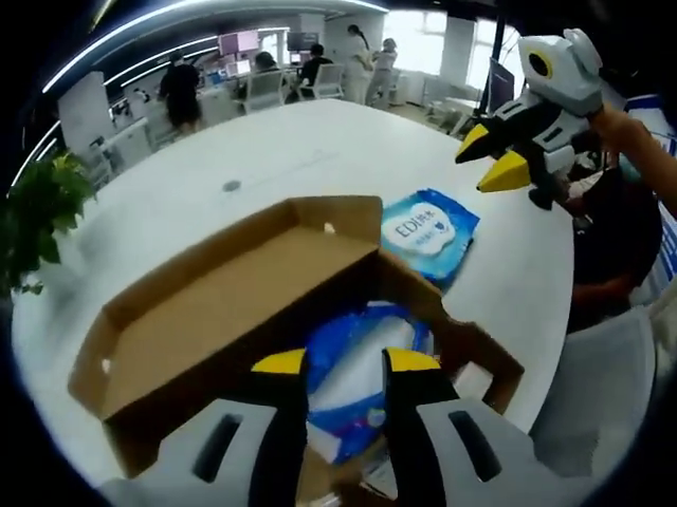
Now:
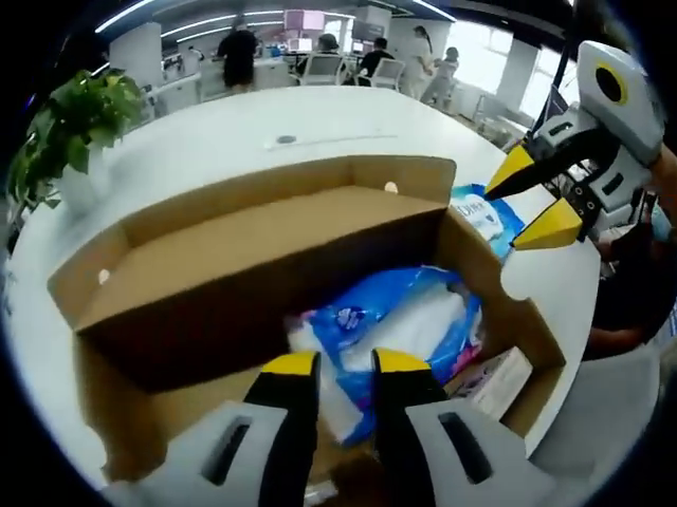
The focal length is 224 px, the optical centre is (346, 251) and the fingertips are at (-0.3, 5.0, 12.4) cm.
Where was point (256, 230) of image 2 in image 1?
[222, 300]
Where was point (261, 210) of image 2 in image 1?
[222, 272]
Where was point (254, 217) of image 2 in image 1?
[217, 282]
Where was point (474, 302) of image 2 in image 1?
[423, 328]
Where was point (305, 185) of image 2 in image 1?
[255, 237]
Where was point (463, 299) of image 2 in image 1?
[412, 327]
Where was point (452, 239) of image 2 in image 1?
[391, 275]
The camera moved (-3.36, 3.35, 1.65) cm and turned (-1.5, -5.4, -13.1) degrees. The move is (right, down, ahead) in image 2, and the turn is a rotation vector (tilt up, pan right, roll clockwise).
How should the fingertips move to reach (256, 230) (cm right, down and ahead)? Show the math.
Same point in image 1: (222, 300)
Lens distortion: too large to triangulate
Depth by eye ≈ 15.0 cm
Right of the camera ≈ -6.4 cm
Down from the camera ≈ -1.5 cm
Offset = (right, down, depth) - fingertips = (-6.4, -1.5, 15.0) - (-0.3, 5.0, 12.4) = (-6.1, -6.5, 2.6) cm
Between the fingers? no
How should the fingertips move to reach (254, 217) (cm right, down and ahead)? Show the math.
Same point in image 1: (217, 282)
Lens distortion: too large to triangulate
Depth by eye ≈ 18.8 cm
Right of the camera ≈ -8.3 cm
Down from the camera ≈ -3.1 cm
Offset = (right, down, depth) - fingertips = (-8.3, -3.1, 18.8) - (-0.3, 5.0, 12.4) = (-8.0, -8.1, 6.4) cm
Between the fingers? no
